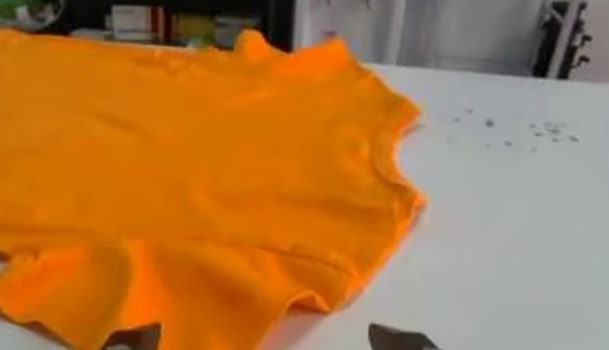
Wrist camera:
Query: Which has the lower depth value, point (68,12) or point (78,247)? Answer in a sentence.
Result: Of point (68,12) and point (78,247), the camera is closer to point (78,247).
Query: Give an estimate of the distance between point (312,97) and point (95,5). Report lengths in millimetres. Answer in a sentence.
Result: The segment joining point (312,97) and point (95,5) has a length of 1724 mm.
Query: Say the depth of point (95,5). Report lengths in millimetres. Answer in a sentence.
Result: The scene depth at point (95,5) is 1989 mm.
